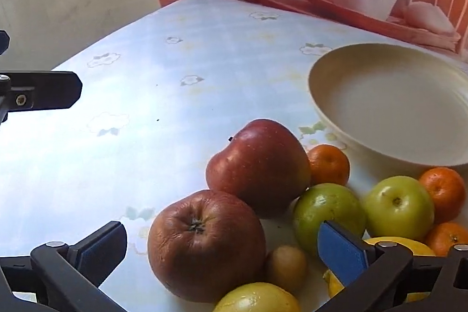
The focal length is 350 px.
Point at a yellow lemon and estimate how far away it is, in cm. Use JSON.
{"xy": [259, 299], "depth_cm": 14.8}
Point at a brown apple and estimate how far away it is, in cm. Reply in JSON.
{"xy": [208, 241], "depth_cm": 16.4}
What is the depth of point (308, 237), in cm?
19.3
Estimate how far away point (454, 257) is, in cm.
7.5
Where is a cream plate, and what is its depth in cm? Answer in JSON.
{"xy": [401, 102], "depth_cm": 31.1}
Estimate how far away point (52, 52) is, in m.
0.990
